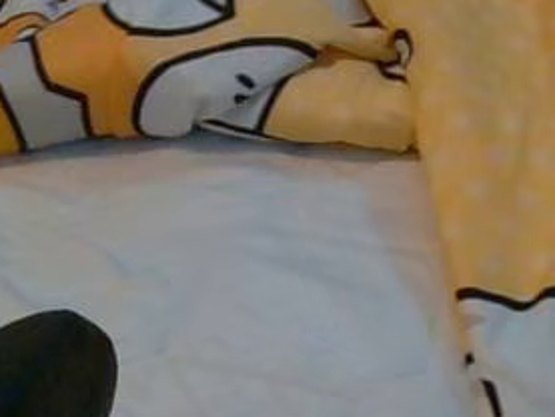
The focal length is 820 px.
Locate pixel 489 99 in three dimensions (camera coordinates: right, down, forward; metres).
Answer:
(0.118, -0.060, 0.457)

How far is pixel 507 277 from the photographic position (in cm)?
37.7

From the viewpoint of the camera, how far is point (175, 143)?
21.07 inches

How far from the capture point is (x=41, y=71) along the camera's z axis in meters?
0.52

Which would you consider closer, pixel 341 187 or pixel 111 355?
pixel 111 355

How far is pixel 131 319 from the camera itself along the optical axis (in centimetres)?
40.4

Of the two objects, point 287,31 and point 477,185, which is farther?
point 287,31

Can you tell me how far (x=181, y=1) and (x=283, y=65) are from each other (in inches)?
3.12

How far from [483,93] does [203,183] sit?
170 mm

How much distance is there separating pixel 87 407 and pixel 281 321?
30.4 centimetres

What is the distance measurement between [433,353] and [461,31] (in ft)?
0.72

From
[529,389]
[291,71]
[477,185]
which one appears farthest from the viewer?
[291,71]

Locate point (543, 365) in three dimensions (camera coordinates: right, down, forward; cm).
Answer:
(11.8, 6.9, 35.0)

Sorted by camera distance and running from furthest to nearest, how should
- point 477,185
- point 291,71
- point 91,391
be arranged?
point 291,71 > point 477,185 > point 91,391

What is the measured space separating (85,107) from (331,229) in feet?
0.59

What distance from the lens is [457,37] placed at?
49.6cm

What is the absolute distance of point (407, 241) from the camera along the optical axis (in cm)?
43.0

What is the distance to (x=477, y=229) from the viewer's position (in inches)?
15.63

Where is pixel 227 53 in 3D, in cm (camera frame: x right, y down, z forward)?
(-2.9, -9.0, 49.5)

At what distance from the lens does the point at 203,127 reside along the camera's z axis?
0.52 meters

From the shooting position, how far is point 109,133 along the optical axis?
53.1 centimetres

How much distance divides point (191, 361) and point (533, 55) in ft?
0.92

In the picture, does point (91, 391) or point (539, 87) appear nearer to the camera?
point (91, 391)
